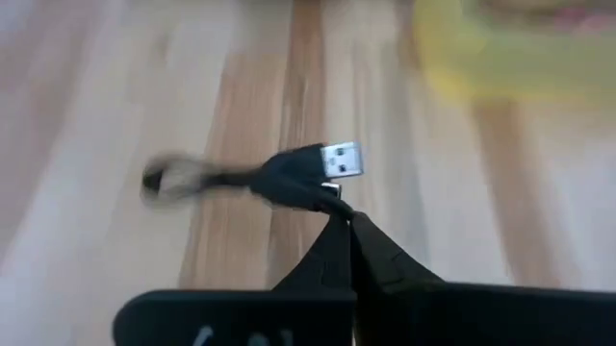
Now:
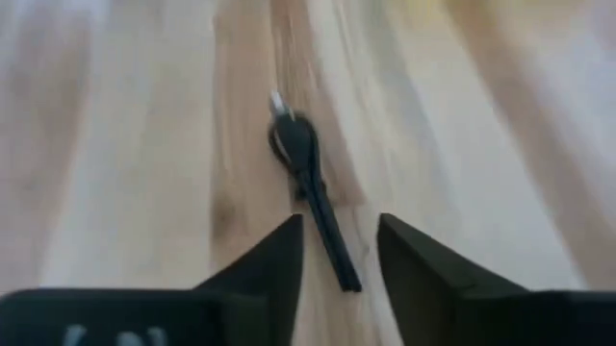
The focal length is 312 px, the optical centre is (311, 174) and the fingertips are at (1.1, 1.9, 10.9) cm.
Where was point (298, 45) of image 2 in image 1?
[307, 125]
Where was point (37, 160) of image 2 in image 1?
out of view
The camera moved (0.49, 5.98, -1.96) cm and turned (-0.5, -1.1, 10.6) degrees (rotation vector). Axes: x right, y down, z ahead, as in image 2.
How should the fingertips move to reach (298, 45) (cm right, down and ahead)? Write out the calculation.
Same point in image 1: (307, 125)
Lens distortion: small
Corrected for the turn = (307, 125) rotated by (0.5, 1.1, -10.6) degrees = (304, 123)
Parallax in y = 123 − 45 = 78 px
Pixels from centre = 123 − 174 = -51 px
Depth = (focal length × move down − pixels from centre × move ahead) / parallax = (312 × 5.98 − (-51) × (-1.96)) / 78 = (1865.76 − 99.96) / 78 = 1765.8 / 78 = 22.6 cm
Right of the camera = (x − centre x) × depth / focal length = (298 − 311) × 22.6 / 312 = -0.9 cm
Down from the camera = (y − centre y) × depth / focal length = (45 − 174) × 22.6 / 312 = -9.3 cm
From the fingertips = (right, down, depth) − fingertips = (-0.9, -9.3, 22.6) − (1.1, 1.9, 10.9) = (-2.0, -11.2, 11.7) cm
Between the fingers? no
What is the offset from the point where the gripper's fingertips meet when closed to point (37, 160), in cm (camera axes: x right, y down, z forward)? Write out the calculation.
Same point in image 1: out of view, so can't triangulate
Depth ≈ 19.6 cm
Right of the camera ≈ -17.5 cm
Down from the camera ≈ -0.9 cm
From the fingertips = (right, down, depth) − fingertips = (-17.5, -0.9, 19.6) − (1.1, 1.9, 10.9) = (-18.6, -2.8, 8.7) cm
Between the fingers? no
